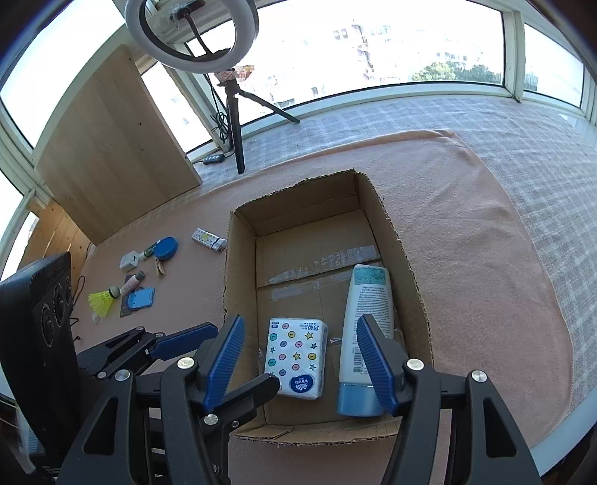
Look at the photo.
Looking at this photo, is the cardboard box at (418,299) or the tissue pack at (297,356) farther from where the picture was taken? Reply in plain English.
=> Seen from the camera, of the cardboard box at (418,299) and the tissue pack at (297,356) the further one is the tissue pack.
